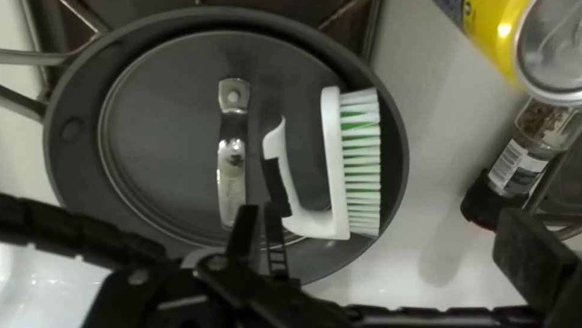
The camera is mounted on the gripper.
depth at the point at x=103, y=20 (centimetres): 26.7
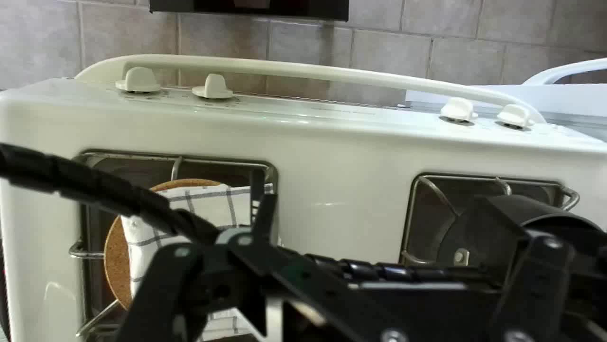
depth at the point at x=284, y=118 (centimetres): 40.0
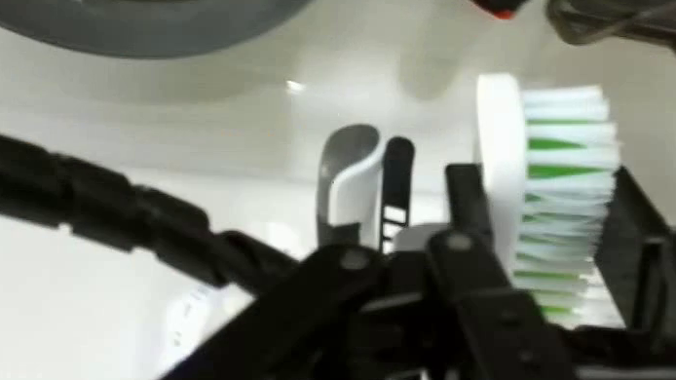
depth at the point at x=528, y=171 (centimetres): 16.0
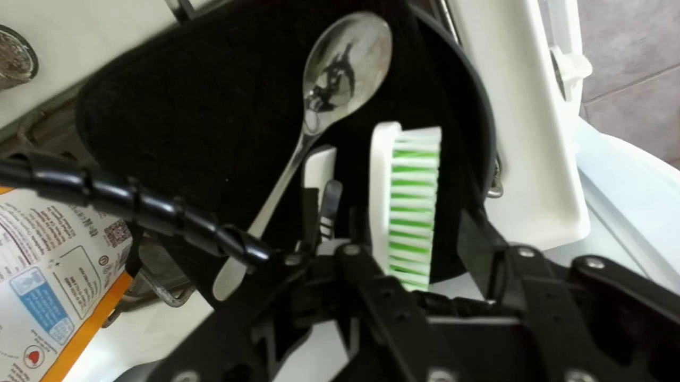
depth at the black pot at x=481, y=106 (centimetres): 17.5
